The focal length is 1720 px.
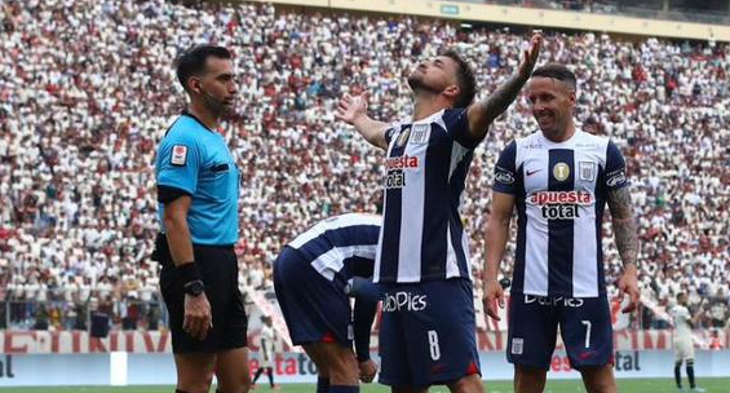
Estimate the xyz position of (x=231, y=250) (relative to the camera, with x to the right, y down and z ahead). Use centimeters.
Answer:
(-74, 30, 953)

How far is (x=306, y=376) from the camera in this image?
123 ft

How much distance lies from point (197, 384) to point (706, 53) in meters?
55.6

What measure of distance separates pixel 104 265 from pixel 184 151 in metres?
31.0

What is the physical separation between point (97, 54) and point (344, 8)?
26.1 meters

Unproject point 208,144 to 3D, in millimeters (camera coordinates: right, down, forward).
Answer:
(-848, -284, 9355)

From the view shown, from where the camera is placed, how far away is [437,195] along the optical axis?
868cm

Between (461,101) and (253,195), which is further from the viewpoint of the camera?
(253,195)

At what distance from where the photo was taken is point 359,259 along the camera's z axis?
37.2 ft

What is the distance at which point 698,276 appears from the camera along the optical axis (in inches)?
1880

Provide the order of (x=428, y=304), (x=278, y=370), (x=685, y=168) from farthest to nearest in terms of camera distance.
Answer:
(x=685, y=168), (x=278, y=370), (x=428, y=304)

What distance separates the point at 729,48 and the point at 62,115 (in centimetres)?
2939

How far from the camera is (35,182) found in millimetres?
41945

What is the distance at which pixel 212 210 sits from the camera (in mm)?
9380

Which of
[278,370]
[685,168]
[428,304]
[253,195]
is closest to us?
[428,304]

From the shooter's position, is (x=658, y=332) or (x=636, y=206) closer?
(x=658, y=332)

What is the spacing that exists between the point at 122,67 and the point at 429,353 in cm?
4041

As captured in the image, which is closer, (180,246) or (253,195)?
(180,246)

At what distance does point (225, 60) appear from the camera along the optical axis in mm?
9668

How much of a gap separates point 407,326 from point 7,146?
35455mm

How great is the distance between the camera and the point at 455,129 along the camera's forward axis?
8.64 m

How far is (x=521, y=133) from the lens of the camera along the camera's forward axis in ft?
170

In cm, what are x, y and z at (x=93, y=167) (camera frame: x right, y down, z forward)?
(-678, -73, 4315)
